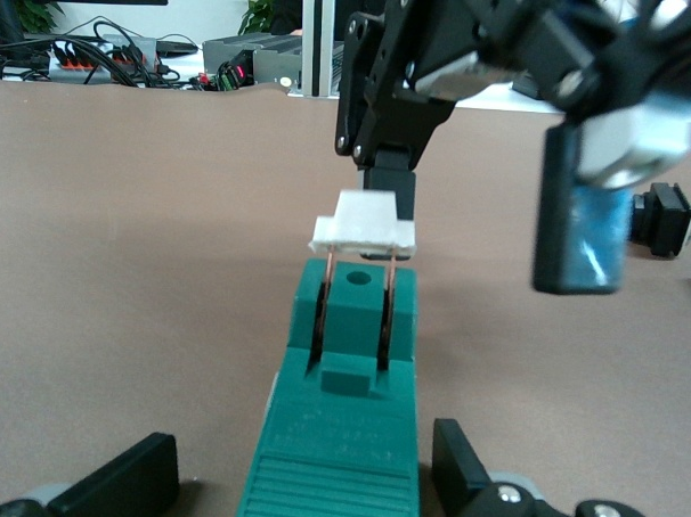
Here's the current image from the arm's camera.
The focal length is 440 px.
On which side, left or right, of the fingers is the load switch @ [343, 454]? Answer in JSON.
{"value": "right"}
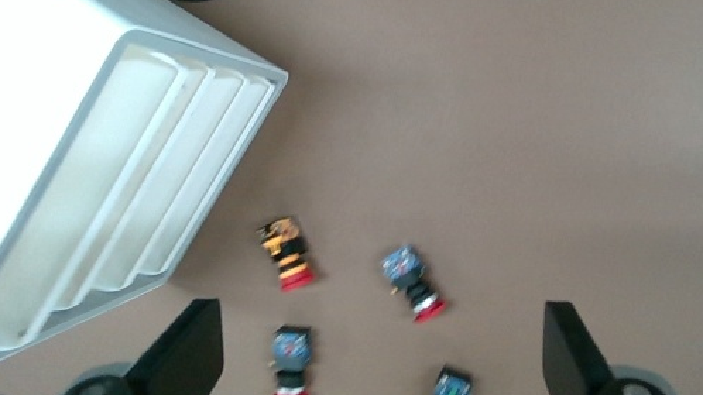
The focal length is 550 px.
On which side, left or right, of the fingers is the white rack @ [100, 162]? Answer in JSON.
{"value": "left"}
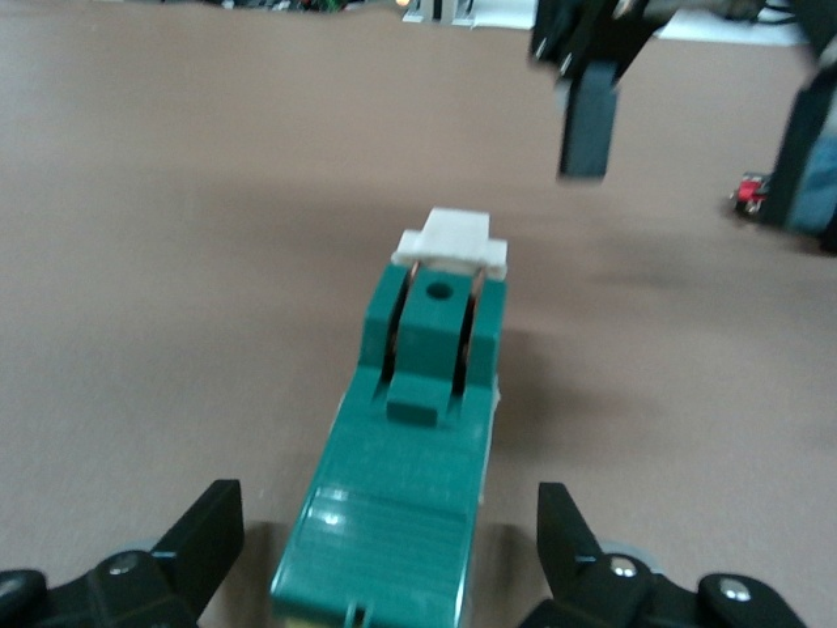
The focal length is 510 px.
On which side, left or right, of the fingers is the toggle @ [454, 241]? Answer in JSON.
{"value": "right"}
